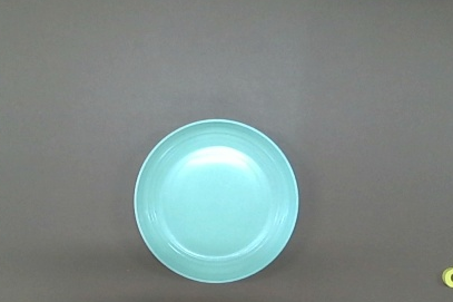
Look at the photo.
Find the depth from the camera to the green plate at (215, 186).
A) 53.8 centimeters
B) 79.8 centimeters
A)
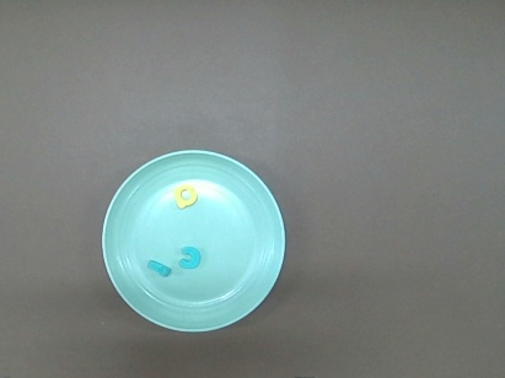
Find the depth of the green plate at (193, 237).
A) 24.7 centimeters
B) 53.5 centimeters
B)
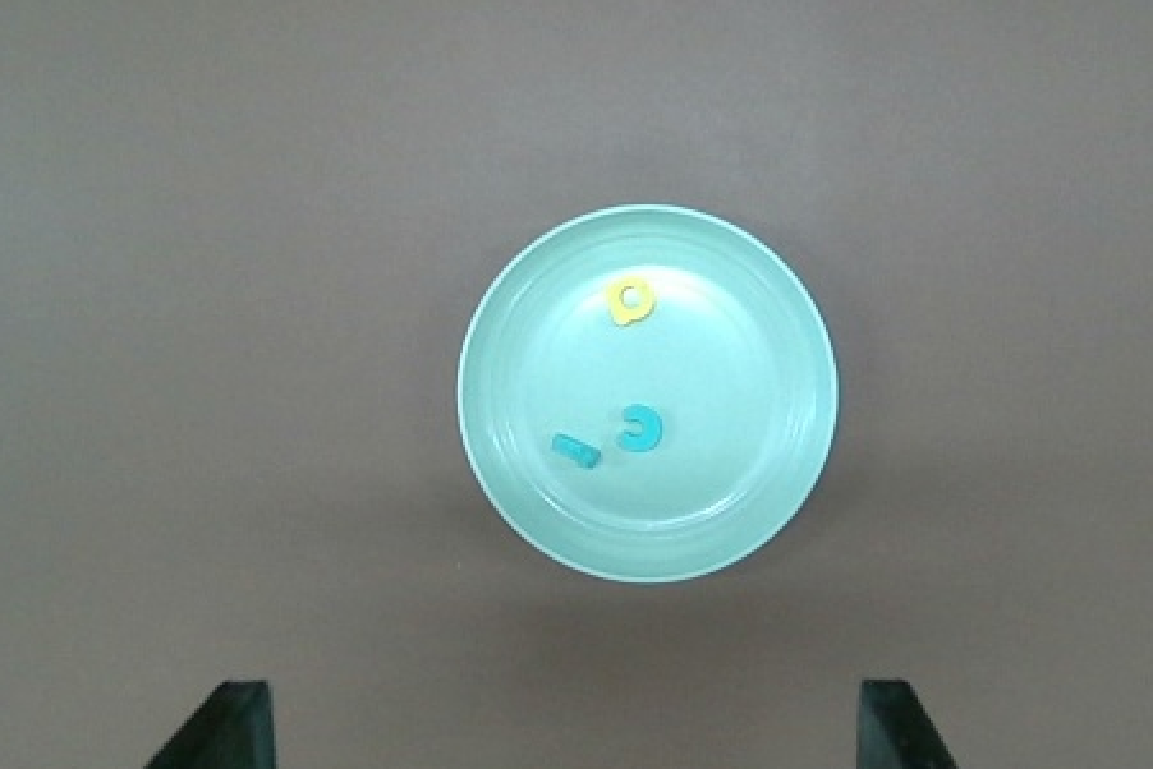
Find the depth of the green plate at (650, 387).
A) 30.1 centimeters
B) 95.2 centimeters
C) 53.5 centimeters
C)
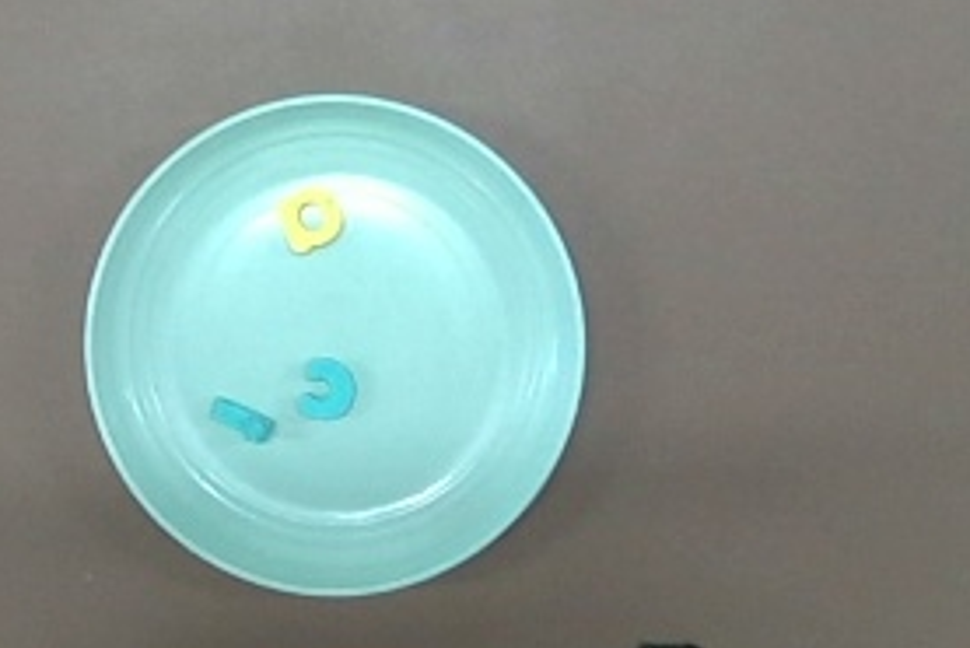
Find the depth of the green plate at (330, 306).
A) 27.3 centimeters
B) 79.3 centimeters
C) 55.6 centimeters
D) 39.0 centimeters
C)
